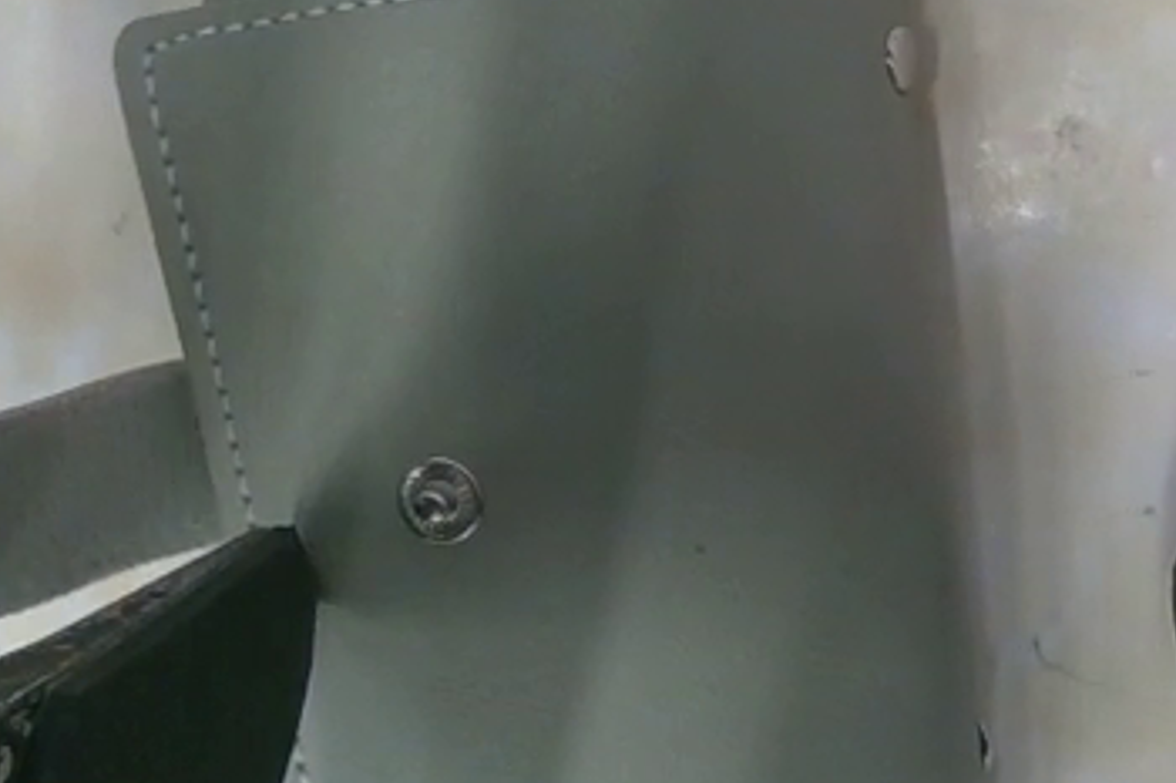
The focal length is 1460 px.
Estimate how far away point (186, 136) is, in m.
0.14
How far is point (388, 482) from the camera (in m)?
0.15
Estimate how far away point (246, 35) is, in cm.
13.9
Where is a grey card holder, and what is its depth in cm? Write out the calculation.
Location: (546, 199)
Endpoints: (212, 484), (958, 410)
Size in the image = sqrt((958 - 212)^2 + (484 - 410)^2) = 750 px
True size ≈ 7.6 cm
Depth = focal length * true size / size in the image = 1460 * 7.6 / 750 = 14.8 cm
